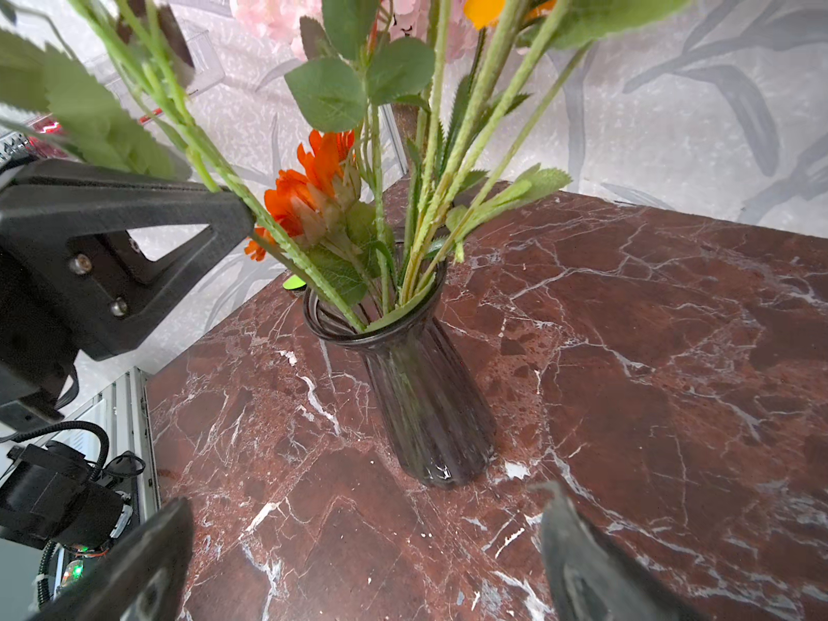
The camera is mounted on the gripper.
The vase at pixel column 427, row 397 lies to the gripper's right.
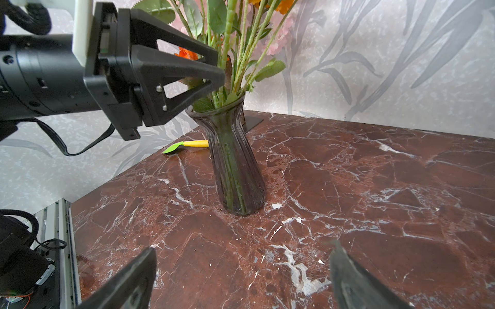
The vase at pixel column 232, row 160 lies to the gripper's left.
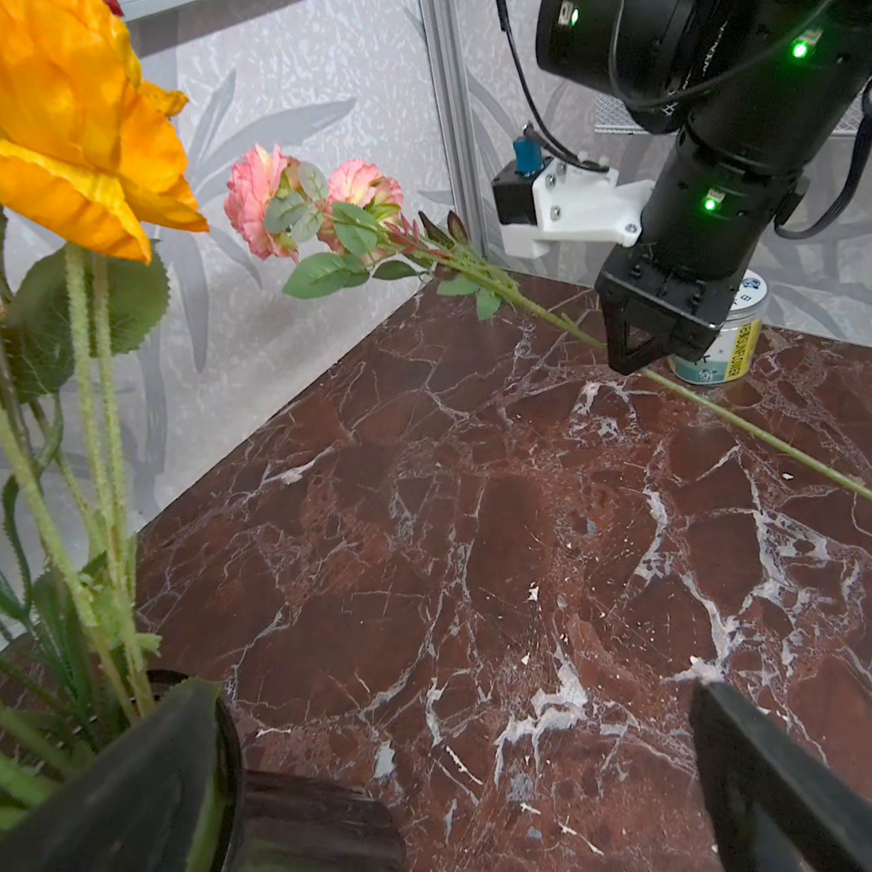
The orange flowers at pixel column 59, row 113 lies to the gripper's left.
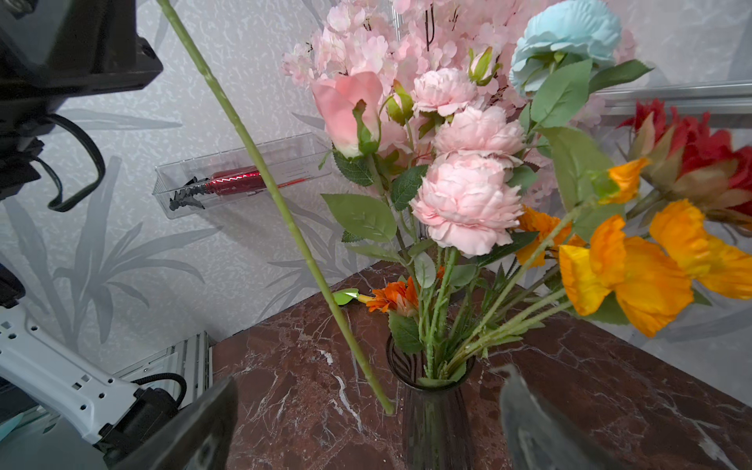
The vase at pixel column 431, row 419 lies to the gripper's right.
